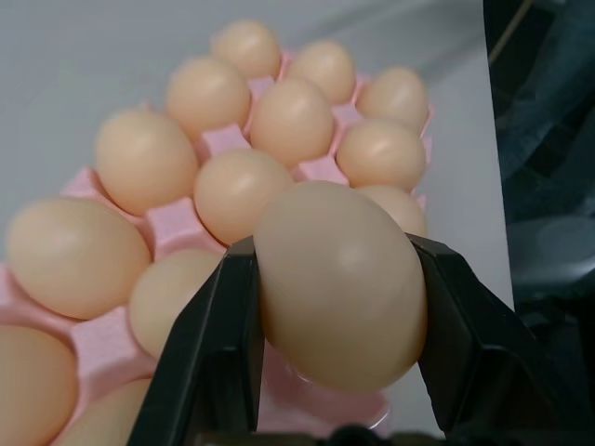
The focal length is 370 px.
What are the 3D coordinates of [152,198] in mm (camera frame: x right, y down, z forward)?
(-53, -9, 133)

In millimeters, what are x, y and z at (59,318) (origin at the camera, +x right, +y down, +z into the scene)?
(-74, 29, 112)

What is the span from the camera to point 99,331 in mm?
107

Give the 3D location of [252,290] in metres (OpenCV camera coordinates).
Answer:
(-0.009, 0.013, 0.072)

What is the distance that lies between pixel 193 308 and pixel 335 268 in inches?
1.11

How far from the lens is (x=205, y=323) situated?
0.064 meters

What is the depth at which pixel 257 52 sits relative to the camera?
19.2 cm

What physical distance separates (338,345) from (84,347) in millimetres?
79

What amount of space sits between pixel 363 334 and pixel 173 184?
3.72 inches

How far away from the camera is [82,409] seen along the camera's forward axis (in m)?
0.098

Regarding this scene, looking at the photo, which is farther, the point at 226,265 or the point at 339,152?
the point at 339,152

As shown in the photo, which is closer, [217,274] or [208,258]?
[217,274]

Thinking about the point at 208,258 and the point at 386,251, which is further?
the point at 208,258

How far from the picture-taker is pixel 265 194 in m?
0.129

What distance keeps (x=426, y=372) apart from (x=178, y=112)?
139mm

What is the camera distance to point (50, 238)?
0.108m

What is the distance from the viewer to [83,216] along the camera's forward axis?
0.378ft

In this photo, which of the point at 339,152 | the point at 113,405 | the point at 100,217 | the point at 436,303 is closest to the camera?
the point at 436,303

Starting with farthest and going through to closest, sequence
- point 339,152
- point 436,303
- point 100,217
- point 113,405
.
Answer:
point 339,152
point 100,217
point 113,405
point 436,303

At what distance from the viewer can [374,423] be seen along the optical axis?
0.337ft

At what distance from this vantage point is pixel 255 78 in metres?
0.192

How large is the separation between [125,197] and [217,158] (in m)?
0.036

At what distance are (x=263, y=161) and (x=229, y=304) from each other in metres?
0.078
